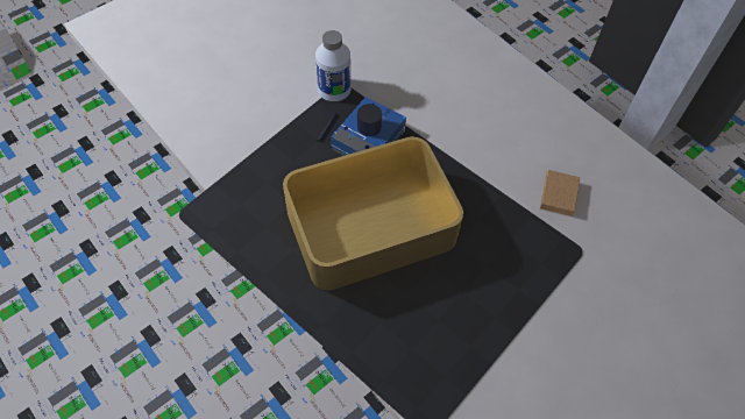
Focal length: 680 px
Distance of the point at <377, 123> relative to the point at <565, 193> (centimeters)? 30
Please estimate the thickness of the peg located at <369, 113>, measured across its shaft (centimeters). 4
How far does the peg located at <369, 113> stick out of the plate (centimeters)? 3
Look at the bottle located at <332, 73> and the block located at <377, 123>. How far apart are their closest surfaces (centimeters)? 4
